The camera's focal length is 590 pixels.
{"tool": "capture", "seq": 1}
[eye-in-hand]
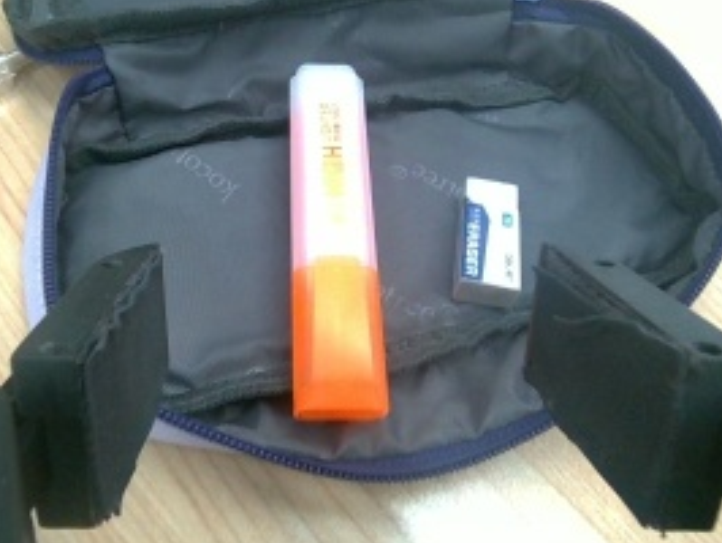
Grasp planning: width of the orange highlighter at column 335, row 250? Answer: 0.9 in.
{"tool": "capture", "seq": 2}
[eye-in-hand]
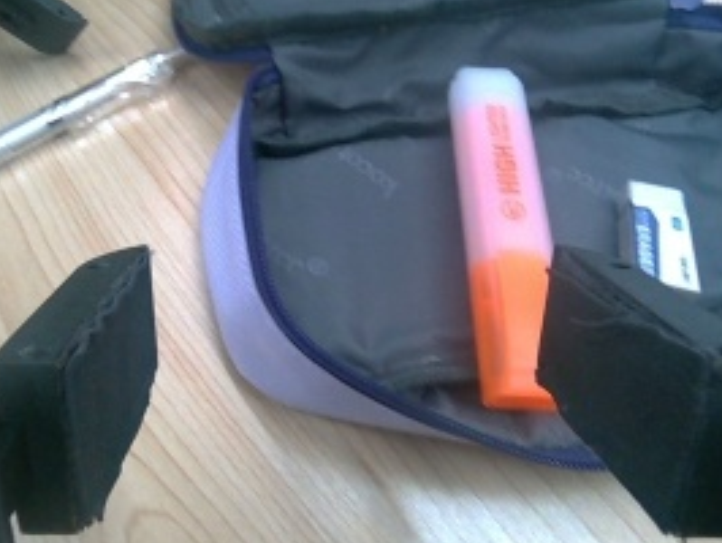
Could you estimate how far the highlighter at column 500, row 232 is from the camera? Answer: 6.8 in.
